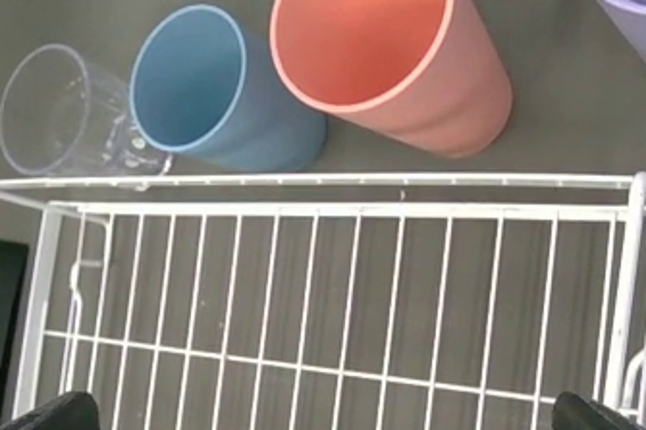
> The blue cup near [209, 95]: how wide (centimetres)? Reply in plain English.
The blue cup near [209, 95] is roughly 6.8 centimetres across.
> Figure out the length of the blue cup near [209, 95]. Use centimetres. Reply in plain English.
The estimated length of the blue cup near [209, 95] is 11.1 centimetres.
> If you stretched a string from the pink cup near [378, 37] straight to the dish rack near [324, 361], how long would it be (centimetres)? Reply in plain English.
Measured point to point, the pink cup near [378, 37] and the dish rack near [324, 361] are 18.5 centimetres apart.
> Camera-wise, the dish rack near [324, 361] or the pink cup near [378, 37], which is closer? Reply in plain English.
Comparing how far the dish rack near [324, 361] and the pink cup near [378, 37] are from the camera, the nearer is the pink cup.
